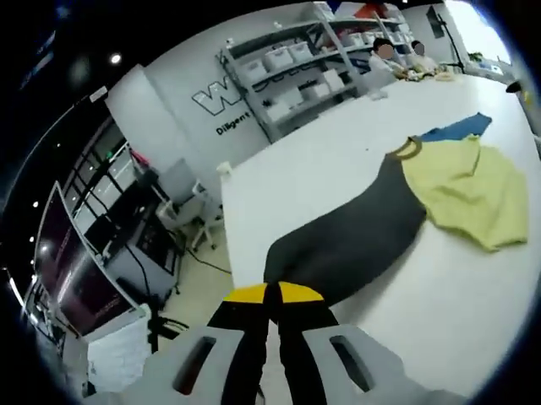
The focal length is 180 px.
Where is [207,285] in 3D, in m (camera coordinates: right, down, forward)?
(-0.622, 0.782, 1.472)

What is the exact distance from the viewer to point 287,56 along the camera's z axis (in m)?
1.603

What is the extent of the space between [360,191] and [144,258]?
6.161 feet

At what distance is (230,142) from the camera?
95.20 inches

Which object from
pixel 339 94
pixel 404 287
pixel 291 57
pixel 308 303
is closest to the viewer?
pixel 308 303

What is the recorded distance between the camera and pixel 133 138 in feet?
5.638

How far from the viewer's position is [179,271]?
184.1cm

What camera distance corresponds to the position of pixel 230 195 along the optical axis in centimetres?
71.1

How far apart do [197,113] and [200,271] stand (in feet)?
6.648

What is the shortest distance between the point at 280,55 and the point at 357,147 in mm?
1870

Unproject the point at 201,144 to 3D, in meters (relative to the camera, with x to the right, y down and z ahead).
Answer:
(-1.019, -0.809, 2.297)

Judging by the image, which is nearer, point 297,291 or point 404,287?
point 297,291

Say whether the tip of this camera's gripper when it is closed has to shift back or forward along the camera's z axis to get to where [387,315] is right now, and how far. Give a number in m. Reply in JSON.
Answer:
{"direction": "forward", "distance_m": 0.037}

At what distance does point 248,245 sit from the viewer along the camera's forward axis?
0.413 meters

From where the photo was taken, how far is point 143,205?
1.988 m

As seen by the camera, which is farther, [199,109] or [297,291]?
[199,109]

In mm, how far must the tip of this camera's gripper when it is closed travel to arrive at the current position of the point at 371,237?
167

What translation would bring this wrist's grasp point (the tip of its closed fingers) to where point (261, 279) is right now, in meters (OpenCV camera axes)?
(-0.021, 0.095, 0.191)

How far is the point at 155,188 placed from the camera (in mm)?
1963

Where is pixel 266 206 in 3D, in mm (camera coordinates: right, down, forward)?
(-21, 12, 508)

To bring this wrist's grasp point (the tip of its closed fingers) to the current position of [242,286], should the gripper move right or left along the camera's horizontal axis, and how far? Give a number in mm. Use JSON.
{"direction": "left", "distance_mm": 60}

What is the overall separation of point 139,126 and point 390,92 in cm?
267.6

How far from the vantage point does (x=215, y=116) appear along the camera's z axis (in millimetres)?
2219

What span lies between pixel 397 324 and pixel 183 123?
271.0 centimetres

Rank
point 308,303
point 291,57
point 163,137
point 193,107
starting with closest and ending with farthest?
1. point 308,303
2. point 291,57
3. point 163,137
4. point 193,107

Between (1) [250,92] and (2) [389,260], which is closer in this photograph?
(2) [389,260]

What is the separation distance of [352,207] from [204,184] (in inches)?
89.90
